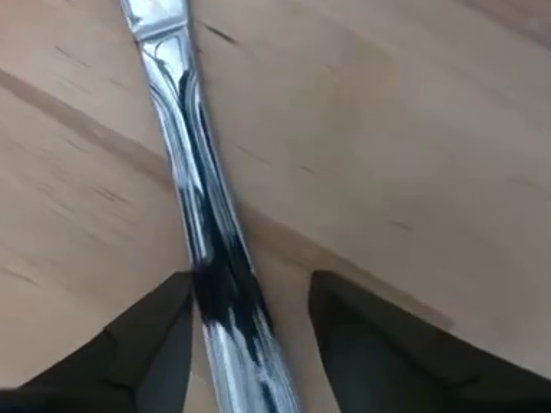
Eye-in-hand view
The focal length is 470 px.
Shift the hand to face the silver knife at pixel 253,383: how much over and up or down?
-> Left: 2 millimetres, down: 10 millimetres
